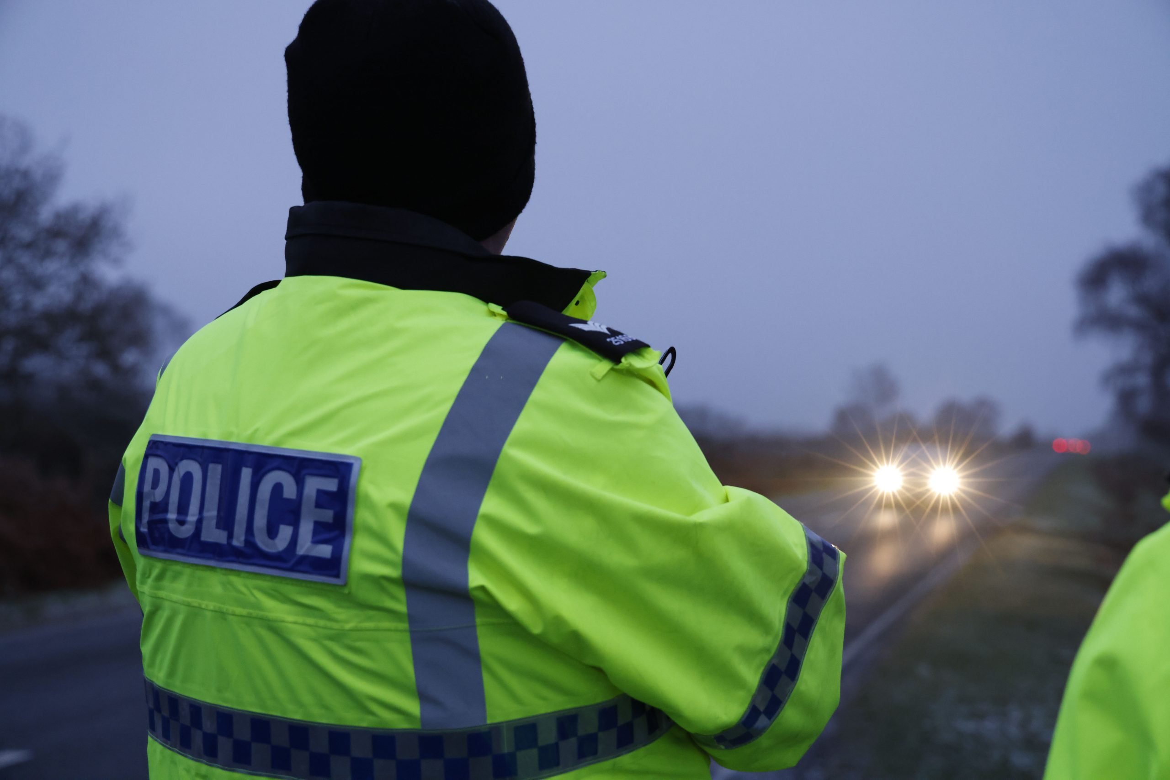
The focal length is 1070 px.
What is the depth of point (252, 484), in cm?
88.6
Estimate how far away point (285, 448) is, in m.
0.88
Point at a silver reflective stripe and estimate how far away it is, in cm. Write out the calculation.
Position in the image: (455, 523)
Edges: (424, 726), (504, 323)
Size in the image = sqrt((504 - 424)**2 + (726 - 323)**2) = 411 px
True size ~ 32.3 cm
Depth = focal length * true size / size in the image = 1070 * 32.3 / 411 = 84.1 cm
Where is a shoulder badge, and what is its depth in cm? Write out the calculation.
Position in the image: (576, 330)
Edges: (508, 307), (648, 345)
Size in the image = sqrt((648 - 508)**2 + (345 - 307)**2) = 145 px
True size ~ 12.5 cm
Depth = focal length * true size / size in the image = 1070 * 12.5 / 145 = 92.2 cm
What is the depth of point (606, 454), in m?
0.87
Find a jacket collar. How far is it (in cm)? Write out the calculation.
Position in the image: (420, 257)
Edges: (289, 229), (591, 292)
Size in the image = sqrt((591 - 289)**2 + (292 - 229)**2) = 309 px
True size ~ 27.7 cm
Depth = focal length * true size / size in the image = 1070 * 27.7 / 309 = 95.9 cm
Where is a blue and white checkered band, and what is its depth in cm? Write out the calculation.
Position in the image: (789, 648)
Edges: (737, 746), (833, 547)
Size in the image = sqrt((833 - 737)**2 + (746 - 547)**2) = 221 px
True size ~ 19.5 cm
Depth = focal length * true size / size in the image = 1070 * 19.5 / 221 = 94.4 cm
